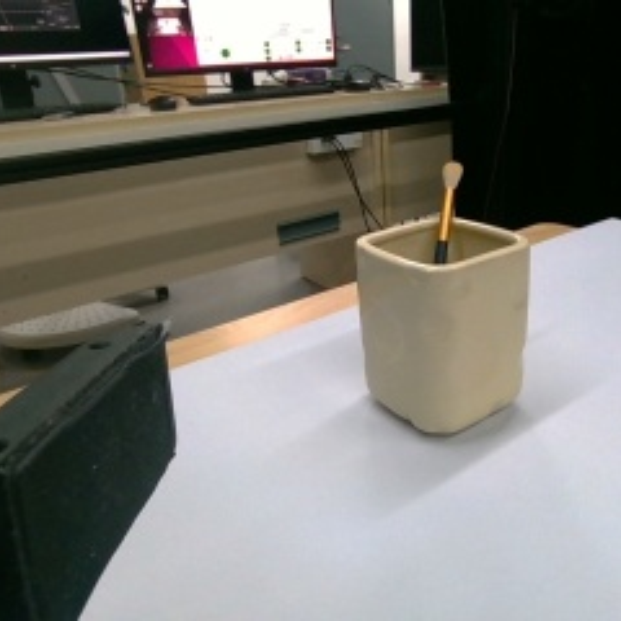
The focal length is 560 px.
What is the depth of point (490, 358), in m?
0.32
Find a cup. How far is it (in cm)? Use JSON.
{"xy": [443, 314], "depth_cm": 28.9}
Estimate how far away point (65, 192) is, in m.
1.25
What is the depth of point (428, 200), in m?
1.89
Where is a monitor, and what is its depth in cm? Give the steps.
Position in the image: (236, 37)
Edge pixels: (141, 45), (335, 45)
Size in pixels = 335 - 141 = 194 px
Physical size ~ 58.9 cm
Depth = focal length * physical size / size in pixels = 560 * 58.9 / 194 = 170.0 cm
